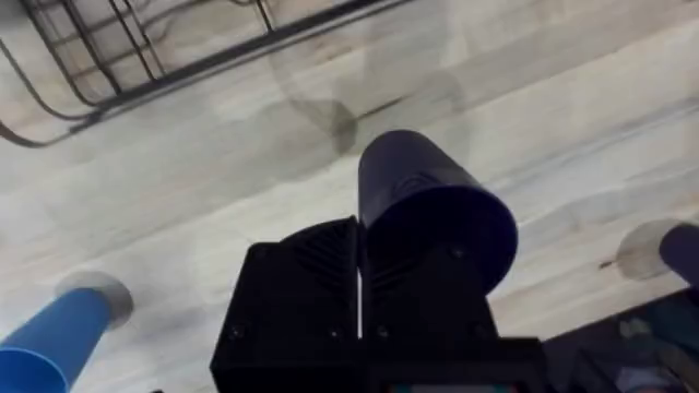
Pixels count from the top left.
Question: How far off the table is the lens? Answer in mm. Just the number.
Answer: 384

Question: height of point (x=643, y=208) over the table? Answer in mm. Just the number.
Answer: 0

